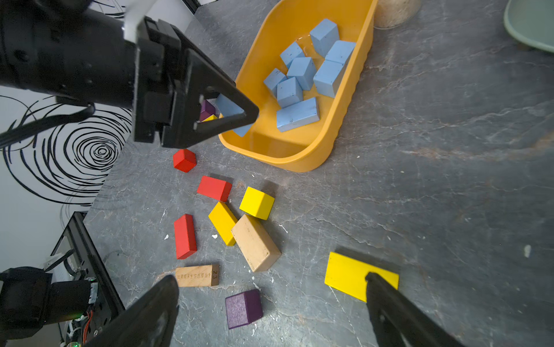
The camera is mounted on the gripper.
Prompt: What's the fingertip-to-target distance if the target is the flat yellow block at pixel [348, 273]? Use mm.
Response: Approx. 124 millimetres.

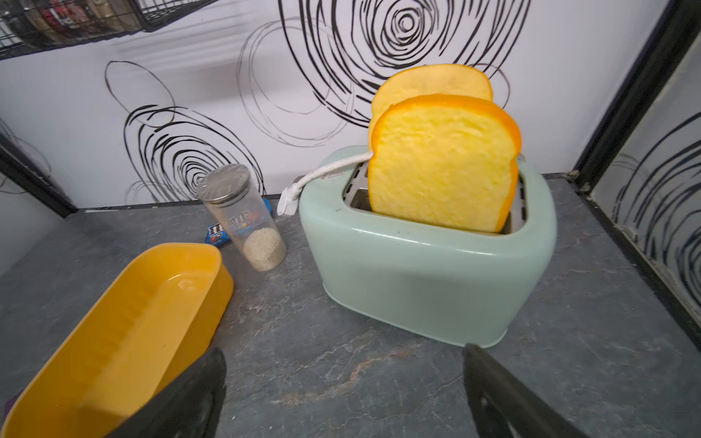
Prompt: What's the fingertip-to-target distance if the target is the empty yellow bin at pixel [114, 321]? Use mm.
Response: Approx. 418 millimetres.

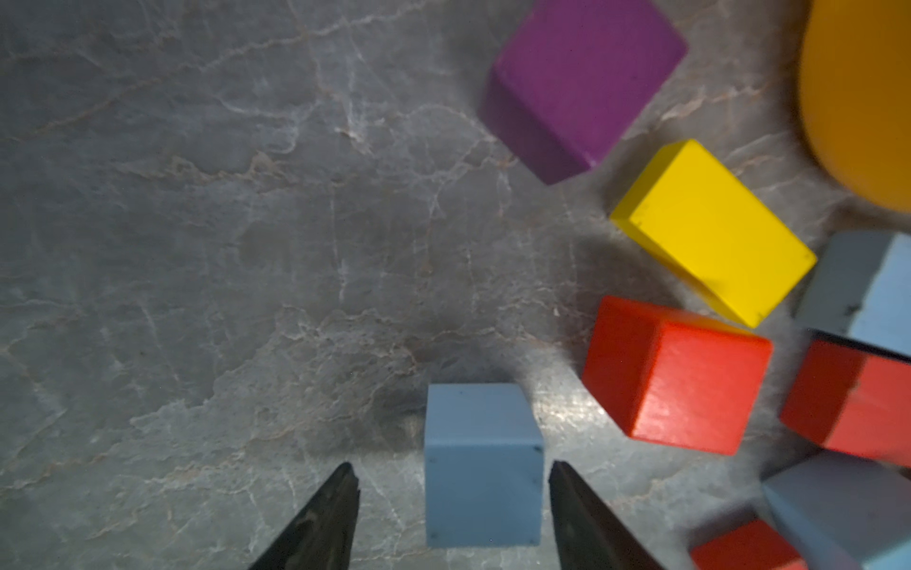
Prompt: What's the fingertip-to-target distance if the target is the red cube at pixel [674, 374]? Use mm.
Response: Approx. 64 millimetres.

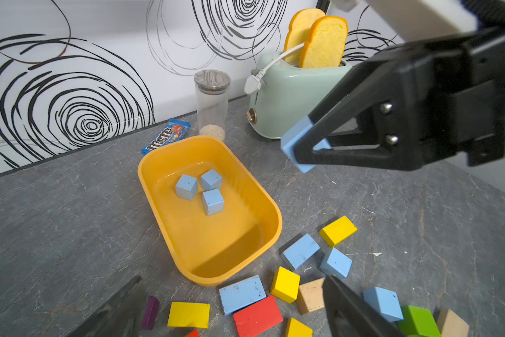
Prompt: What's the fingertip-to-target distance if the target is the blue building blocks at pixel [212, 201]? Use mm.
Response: Approx. 235 millimetres.

